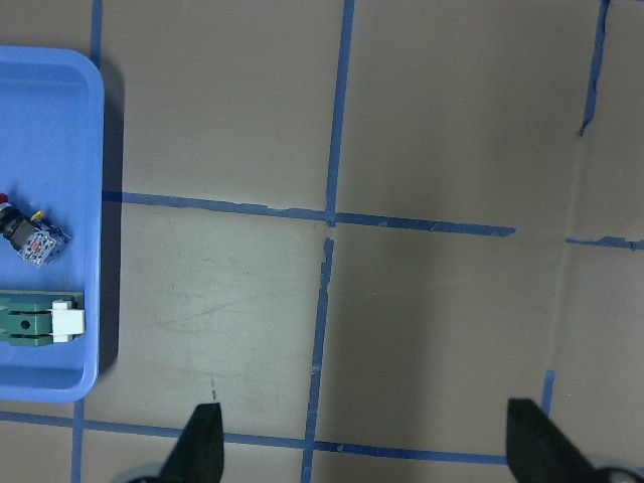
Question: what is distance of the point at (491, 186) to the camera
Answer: about 46.1 cm

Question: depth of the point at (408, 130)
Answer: about 45.5 cm

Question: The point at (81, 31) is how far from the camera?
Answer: about 44.5 cm

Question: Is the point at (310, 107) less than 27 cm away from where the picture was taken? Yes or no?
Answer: no

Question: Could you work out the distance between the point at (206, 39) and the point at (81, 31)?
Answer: about 12.1 cm

